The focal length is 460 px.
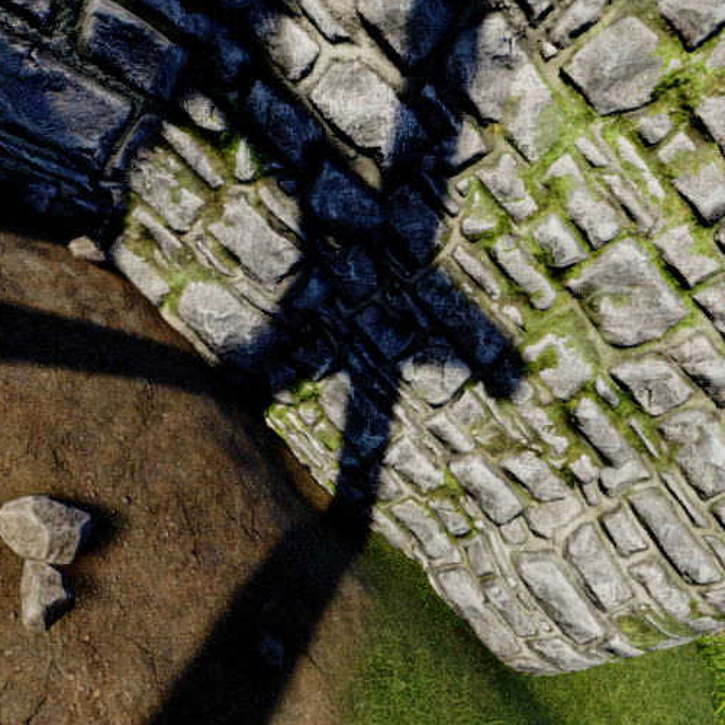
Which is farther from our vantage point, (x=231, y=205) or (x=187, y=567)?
(x=231, y=205)

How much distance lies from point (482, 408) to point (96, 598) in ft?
9.12

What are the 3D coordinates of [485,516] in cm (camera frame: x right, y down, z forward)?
(103, 133, 393)

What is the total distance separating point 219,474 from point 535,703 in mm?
3657

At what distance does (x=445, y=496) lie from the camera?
395 centimetres

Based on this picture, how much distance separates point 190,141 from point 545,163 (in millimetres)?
2297

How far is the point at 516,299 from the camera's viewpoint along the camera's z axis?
333cm

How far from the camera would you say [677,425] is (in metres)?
3.36

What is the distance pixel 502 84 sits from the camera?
2983 millimetres

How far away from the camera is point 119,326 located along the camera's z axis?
3114 millimetres

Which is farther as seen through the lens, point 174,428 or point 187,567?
point 174,428

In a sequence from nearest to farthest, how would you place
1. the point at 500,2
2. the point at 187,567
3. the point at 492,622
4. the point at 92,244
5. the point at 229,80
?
the point at 187,567 → the point at 500,2 → the point at 229,80 → the point at 92,244 → the point at 492,622

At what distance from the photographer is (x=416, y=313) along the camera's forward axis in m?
3.46

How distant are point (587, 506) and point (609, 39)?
299 cm

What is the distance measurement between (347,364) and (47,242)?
2.30 meters

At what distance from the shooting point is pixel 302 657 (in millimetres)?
2456

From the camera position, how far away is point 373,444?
12.8 feet

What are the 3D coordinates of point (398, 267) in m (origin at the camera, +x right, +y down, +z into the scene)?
(0.24, -0.66, 3.41)

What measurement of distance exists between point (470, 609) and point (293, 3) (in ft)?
15.1

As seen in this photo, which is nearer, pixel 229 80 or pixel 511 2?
pixel 511 2

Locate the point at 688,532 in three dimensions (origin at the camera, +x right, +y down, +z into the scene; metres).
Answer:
(2.22, 1.19, 3.26)

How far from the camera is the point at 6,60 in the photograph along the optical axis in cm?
256

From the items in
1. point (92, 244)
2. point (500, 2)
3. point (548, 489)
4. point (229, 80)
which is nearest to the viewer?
point (500, 2)
